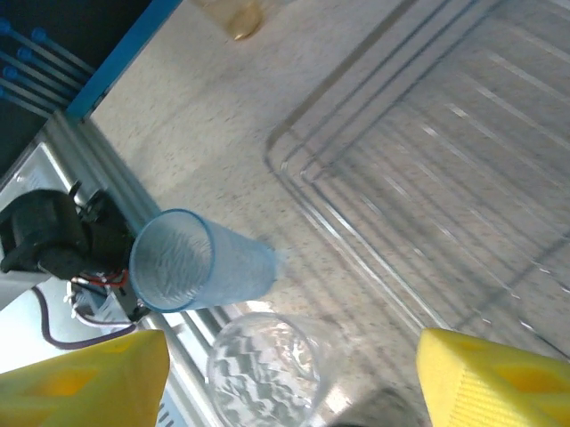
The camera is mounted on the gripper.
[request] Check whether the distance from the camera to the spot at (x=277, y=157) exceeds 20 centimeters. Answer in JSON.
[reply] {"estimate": true}
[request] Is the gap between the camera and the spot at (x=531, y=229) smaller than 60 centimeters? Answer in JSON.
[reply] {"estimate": true}
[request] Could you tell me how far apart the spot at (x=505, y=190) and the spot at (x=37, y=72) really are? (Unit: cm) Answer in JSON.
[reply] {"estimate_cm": 67.7}
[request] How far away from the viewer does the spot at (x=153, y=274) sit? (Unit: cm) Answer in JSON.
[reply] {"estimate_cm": 30.1}
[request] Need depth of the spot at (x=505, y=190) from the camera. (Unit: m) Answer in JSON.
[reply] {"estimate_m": 0.322}
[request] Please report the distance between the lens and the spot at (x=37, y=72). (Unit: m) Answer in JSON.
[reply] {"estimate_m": 0.552}
